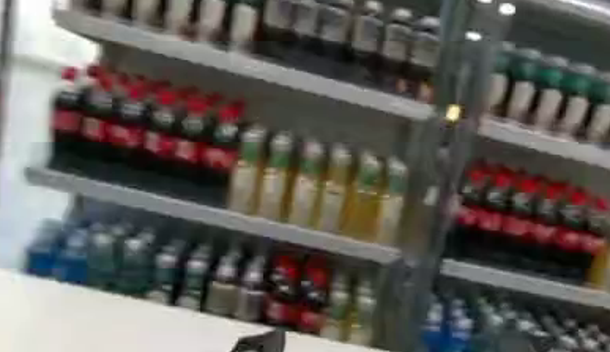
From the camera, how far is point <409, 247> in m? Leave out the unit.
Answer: 1.22
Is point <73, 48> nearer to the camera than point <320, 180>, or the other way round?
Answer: point <320, 180>
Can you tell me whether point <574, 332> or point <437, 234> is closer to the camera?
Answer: point <437, 234>
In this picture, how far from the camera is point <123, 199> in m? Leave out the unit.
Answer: 1.25
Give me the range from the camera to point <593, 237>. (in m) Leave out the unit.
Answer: 1.26
